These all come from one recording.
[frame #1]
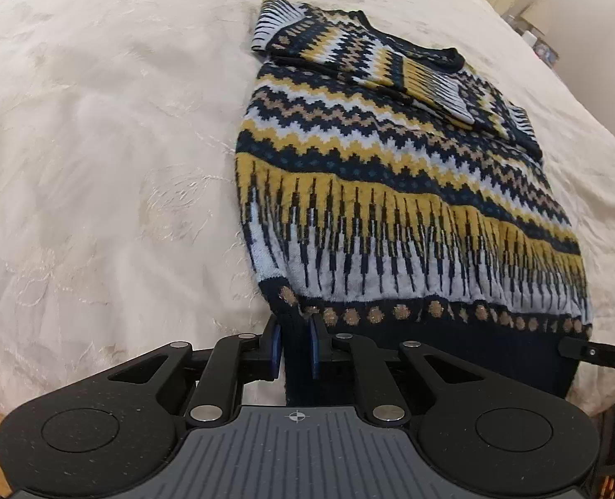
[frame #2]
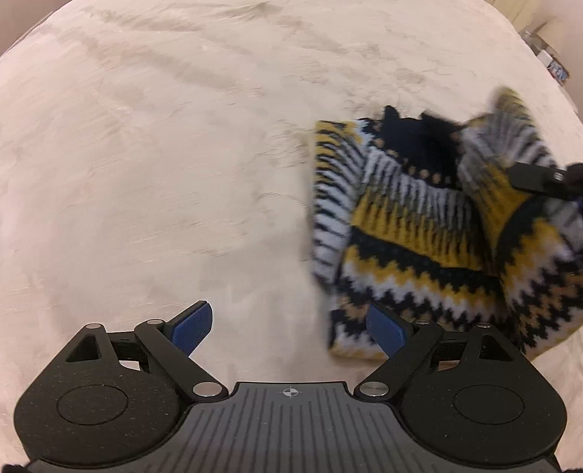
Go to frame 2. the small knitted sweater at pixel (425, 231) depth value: 25 cm
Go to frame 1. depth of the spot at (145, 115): 19 cm
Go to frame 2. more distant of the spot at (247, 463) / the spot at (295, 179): the spot at (295, 179)
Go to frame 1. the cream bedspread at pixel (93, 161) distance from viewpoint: 16 cm
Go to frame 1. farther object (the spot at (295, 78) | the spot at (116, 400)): the spot at (295, 78)
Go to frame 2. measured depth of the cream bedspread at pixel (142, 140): 20 cm
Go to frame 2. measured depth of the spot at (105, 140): 19 cm
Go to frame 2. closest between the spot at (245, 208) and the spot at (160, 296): the spot at (160, 296)
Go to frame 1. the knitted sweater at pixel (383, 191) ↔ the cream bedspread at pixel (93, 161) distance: 20 cm
